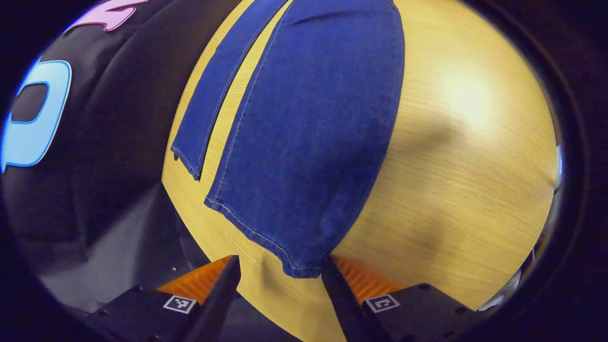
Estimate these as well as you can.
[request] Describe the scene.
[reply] A wide-angle view shows blue denim jeans lying on a light wooden table, with two gripper fingers with orange parts at the bottom. To the left is a dark surface with large light blue and pink lettering or shapes on it.
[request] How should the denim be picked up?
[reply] Pinch the hem gently and lift slowly.
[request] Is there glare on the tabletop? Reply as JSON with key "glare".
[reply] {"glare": true}
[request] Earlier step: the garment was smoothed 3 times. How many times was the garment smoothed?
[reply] 3 times
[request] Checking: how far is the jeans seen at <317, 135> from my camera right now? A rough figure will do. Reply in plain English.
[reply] Looks like 0.15 metres.
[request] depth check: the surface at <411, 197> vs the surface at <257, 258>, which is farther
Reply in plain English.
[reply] The surface at <257, 258> is further away.
